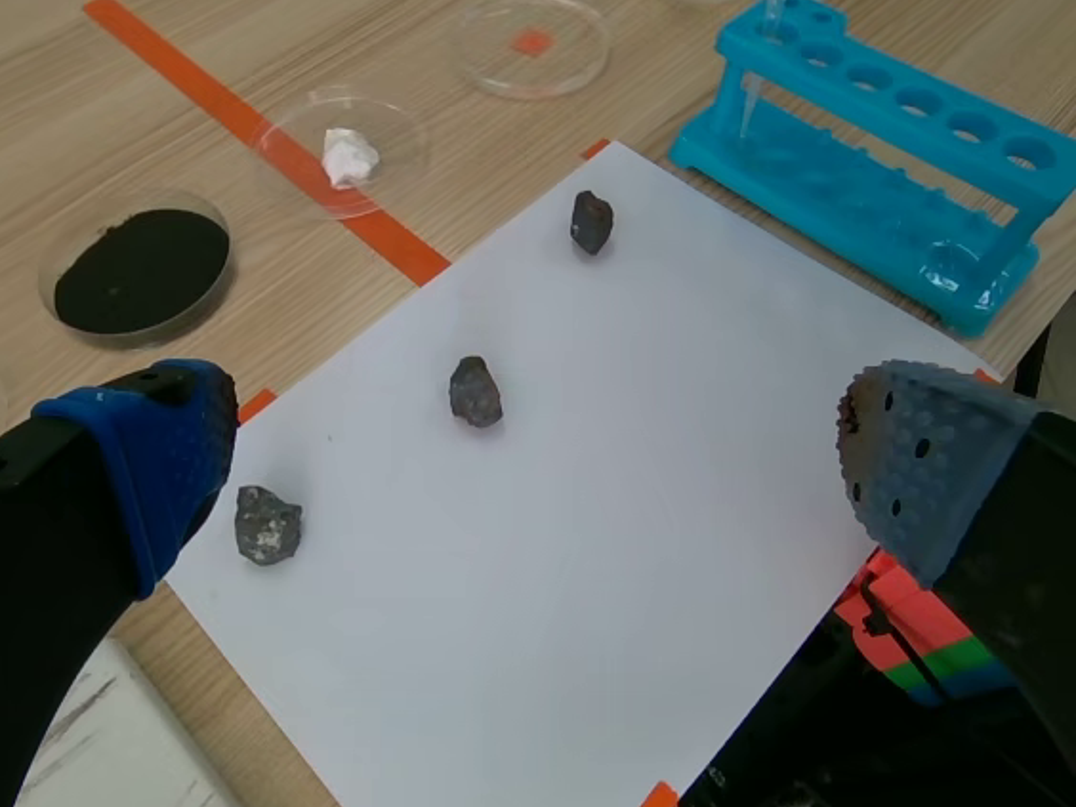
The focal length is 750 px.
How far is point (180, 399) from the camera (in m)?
0.098
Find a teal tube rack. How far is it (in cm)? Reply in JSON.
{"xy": [943, 252], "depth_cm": 32.8}
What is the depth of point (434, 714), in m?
0.250
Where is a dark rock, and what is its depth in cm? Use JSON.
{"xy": [268, 523], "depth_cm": 26.9}
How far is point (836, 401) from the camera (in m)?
0.308
